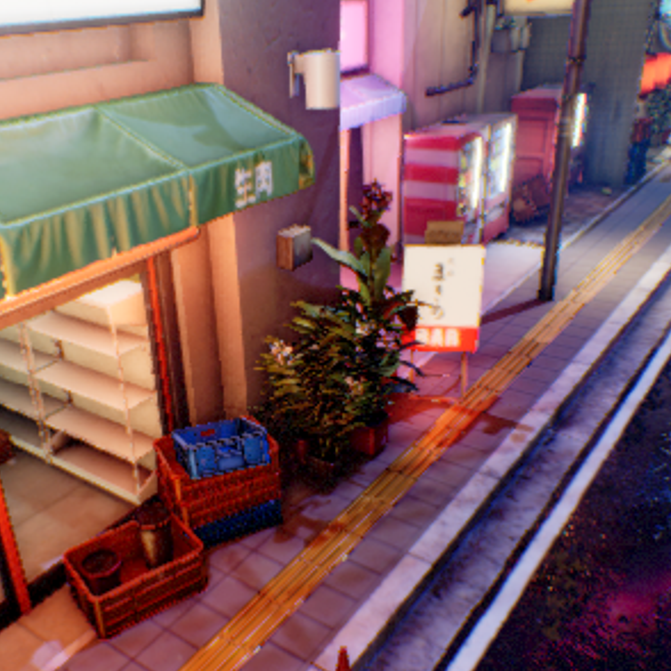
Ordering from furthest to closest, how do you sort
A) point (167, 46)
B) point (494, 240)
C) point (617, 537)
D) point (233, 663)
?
1. point (494, 240)
2. point (617, 537)
3. point (167, 46)
4. point (233, 663)

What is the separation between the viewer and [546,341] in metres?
9.68

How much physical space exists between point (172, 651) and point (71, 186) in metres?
3.26

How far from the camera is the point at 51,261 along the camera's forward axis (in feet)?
11.7

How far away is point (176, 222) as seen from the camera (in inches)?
168

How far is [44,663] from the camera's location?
484cm

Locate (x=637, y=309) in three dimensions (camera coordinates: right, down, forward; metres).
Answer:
(4.07, -0.33, 10.79)

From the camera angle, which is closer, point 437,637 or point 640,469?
point 437,637

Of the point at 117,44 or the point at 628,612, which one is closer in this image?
the point at 117,44

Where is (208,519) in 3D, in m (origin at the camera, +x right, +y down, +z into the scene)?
(-1.08, 1.53, 5.90)

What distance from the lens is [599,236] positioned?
13696mm

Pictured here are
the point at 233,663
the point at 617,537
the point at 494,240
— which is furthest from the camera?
the point at 494,240

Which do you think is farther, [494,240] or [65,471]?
[494,240]

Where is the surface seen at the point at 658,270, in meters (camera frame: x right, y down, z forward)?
(4.81, -0.96, 12.01)

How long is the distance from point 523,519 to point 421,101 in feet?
24.9

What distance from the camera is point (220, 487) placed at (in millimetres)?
5872

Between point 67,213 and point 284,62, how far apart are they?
3028mm

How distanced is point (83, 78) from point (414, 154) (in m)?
7.72

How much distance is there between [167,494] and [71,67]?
134 inches

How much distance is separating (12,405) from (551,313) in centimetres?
714

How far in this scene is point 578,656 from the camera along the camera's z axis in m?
5.36

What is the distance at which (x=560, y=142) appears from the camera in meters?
10.0

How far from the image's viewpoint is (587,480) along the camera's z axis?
732 centimetres
